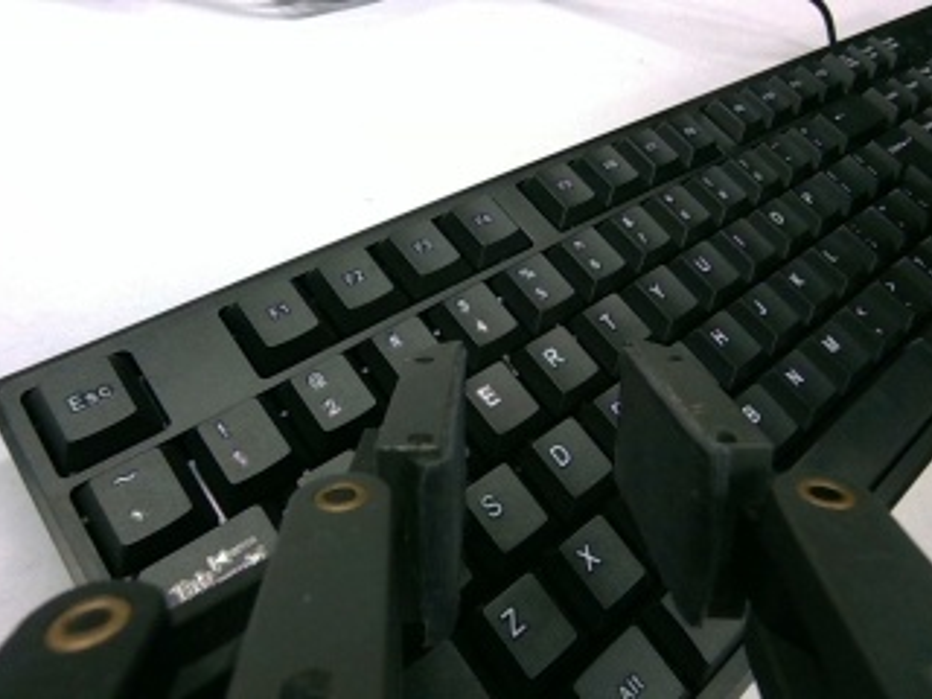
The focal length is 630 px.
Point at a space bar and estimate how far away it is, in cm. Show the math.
Pixel: (854, 452)
Opposite edges: (853, 401), (904, 445)
Size in the image = sqrt((904 - 853)^2 + (445 - 401)^2) = 67 px
Actual size ≈ 1.6 cm
Distance = focal length * actual size / size in the image = 630 * 1.6 / 67 = 15.0 cm
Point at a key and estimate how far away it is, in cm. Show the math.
Pixel: (91, 403)
Opposite edges: (70, 363), (116, 454)
Size in the image = sqrt((116 - 70)^2 + (454 - 363)^2) = 102 px
Actual size ≈ 1.9 cm
Distance = focal length * actual size / size in the image = 630 * 1.9 / 102 = 11.7 cm
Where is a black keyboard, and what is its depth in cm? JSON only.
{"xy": [834, 228], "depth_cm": 20.2}
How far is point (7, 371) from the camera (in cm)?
13.6
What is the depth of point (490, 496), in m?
0.123
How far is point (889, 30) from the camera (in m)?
0.285
